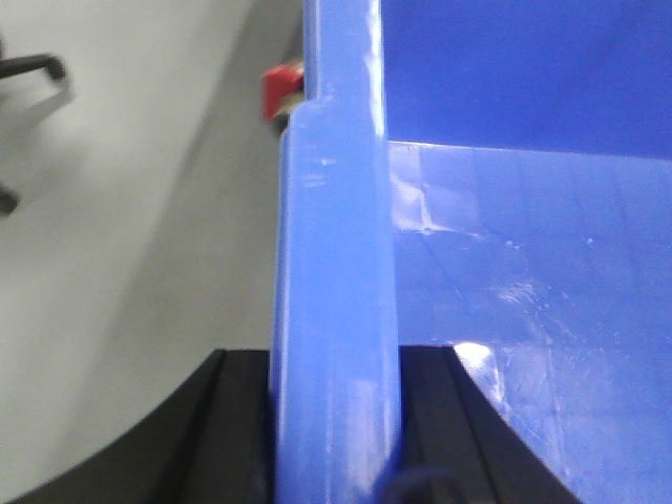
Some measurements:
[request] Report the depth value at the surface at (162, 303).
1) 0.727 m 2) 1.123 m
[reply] 2
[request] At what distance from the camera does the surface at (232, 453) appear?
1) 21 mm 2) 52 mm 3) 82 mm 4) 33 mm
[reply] 3
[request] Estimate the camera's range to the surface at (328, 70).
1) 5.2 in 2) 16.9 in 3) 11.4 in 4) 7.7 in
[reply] 1
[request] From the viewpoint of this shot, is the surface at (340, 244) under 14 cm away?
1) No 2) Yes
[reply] 2
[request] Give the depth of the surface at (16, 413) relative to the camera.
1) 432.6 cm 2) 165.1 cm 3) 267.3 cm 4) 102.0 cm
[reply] 4
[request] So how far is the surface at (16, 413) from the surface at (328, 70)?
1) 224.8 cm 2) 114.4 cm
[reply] 2
